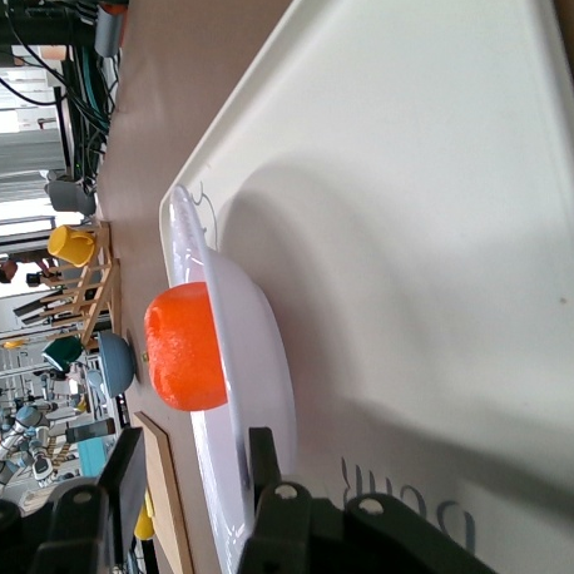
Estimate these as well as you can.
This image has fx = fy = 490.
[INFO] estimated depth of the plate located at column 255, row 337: 0.20 m
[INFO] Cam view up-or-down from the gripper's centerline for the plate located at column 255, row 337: up
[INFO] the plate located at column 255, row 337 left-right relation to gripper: right
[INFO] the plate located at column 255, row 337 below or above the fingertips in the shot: above
